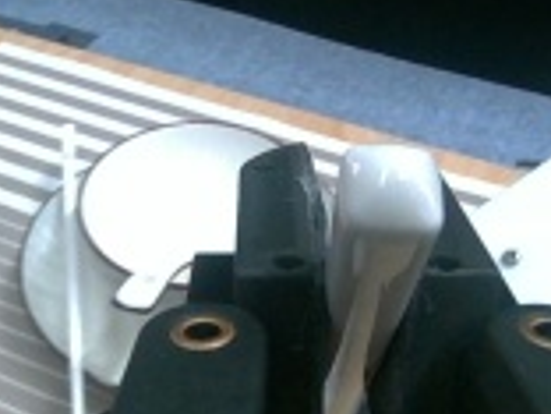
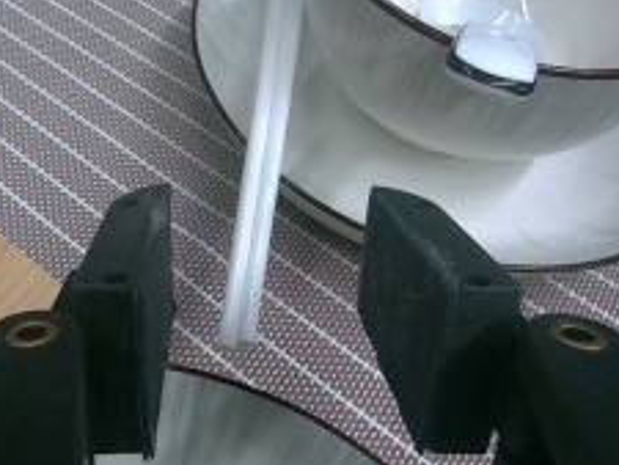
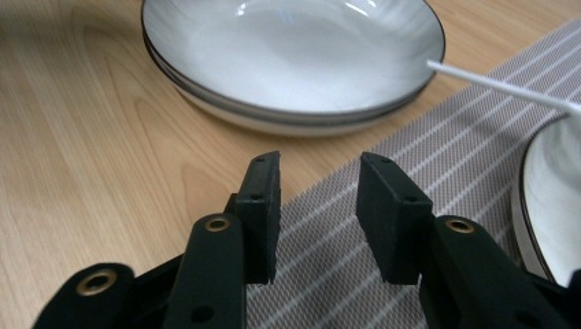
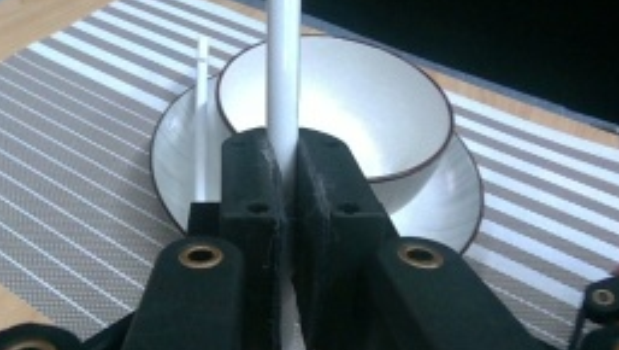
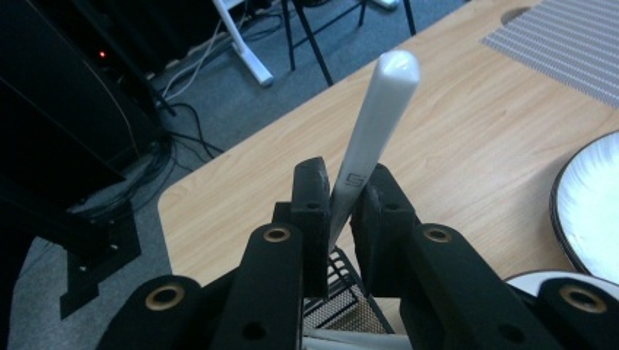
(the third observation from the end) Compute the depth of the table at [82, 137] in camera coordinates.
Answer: roughly 0.16 m
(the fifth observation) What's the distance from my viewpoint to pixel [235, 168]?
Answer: roughly 0.43 m
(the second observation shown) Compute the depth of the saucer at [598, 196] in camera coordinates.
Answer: roughly 0.21 m
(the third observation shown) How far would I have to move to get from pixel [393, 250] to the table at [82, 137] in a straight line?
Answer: roughly 0.16 m
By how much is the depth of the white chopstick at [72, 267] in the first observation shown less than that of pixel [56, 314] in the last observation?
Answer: 0.74 m
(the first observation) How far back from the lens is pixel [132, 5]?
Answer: roughly 1.75 m
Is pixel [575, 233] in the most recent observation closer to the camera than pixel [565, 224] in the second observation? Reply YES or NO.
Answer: NO
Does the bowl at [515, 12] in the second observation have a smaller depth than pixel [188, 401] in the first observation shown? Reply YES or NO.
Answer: NO
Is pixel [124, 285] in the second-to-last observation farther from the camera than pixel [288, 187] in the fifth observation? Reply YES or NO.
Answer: NO
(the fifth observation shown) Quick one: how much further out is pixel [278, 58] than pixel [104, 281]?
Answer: roughly 0.50 m
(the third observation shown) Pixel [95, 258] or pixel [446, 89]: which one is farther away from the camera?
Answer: pixel [446, 89]
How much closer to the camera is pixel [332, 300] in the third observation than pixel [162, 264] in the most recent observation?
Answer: 0.99 m
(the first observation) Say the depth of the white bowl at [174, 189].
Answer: roughly 0.41 m
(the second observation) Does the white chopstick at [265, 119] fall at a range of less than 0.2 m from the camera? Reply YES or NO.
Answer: YES
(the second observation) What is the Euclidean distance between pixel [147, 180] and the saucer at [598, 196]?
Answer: roughly 0.15 m
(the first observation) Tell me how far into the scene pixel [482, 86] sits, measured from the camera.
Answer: roughly 1.61 m
